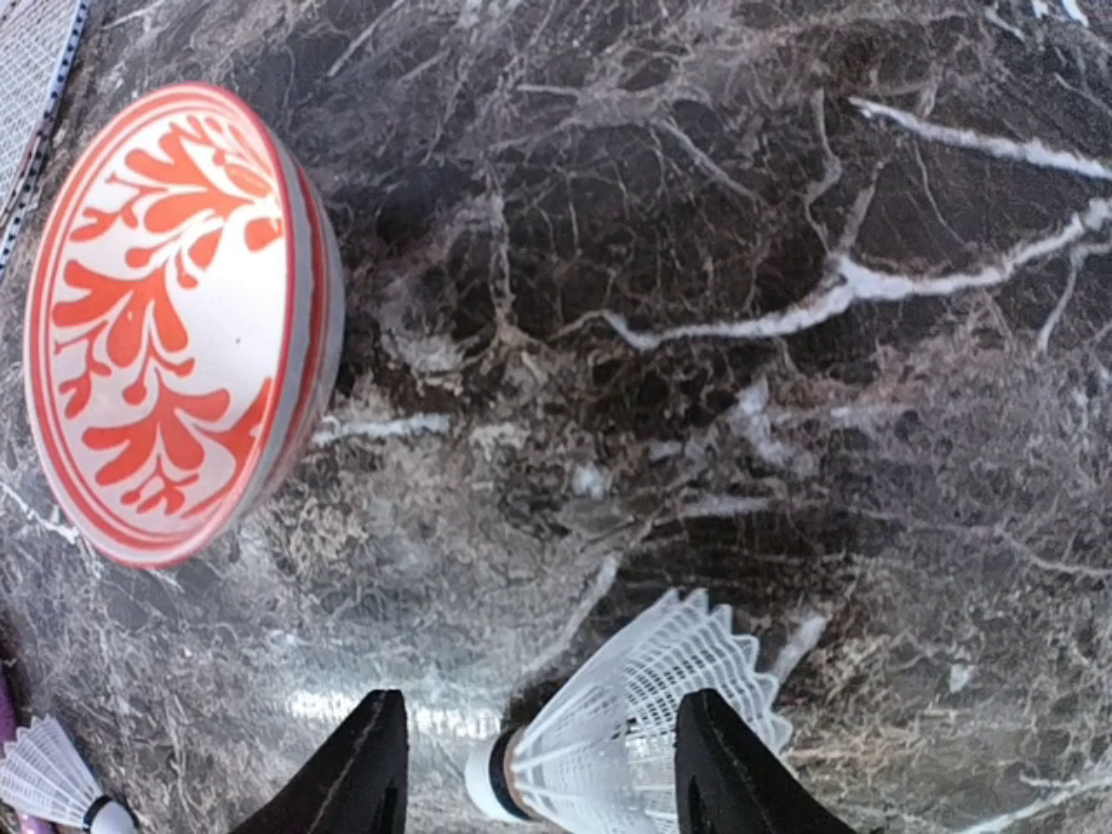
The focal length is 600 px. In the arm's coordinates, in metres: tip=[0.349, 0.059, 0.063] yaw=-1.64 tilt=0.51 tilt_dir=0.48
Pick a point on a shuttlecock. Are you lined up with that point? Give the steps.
Shuttlecock: at (588, 768)
Going straight down, the gripper lands at: (600, 620)
Offset right in the picture ≈ 0.001 m
Offset up in the picture ≈ -0.034 m
Picture right, in the arm's axes = (cos(yaw), sin(yaw)) = (cos(-1.64), sin(-1.64)) = (-0.069, -0.998)
Picture up, in the arm's axes = (-sin(yaw), cos(yaw)) = (0.998, -0.069)
Move = offset right × picture right + offset up × picture up = 0.001 × (-0.069, -0.998) + (-0.034) × (0.998, -0.069) = (-0.034, 0.001) m
New position = tip + move = (0.349, 0.059) + (-0.034, 0.001) = (0.315, 0.060) m
Length of the move = √((-0.034)² + 0.001²) = 0.034 m
Lined up (within 0.02 m)? 0.034 ≥ 0.02, so no
